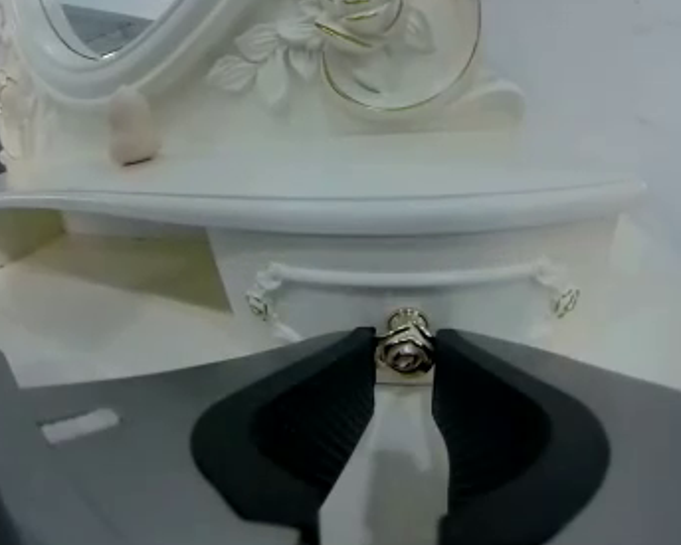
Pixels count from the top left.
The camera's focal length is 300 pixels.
- farther from camera: the curved white shelf at pixel 317,207 or the surface at 335,34?
- The surface at 335,34.
- What is the distance between the camera and the small cream-white drawer at pixel 418,282, in centimetres?
- About 11.3 cm.
- What's the extra depth of the surface at 181,306 beyond the surface at 448,74, in centimetres?
- About 5.8 cm.
- From where this photo was taken, how far away is the small round brass-coloured metal knob, in centimetres?
- About 11.3 cm.
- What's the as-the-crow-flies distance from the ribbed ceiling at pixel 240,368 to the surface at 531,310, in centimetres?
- Can't see any ribbed ceiling.
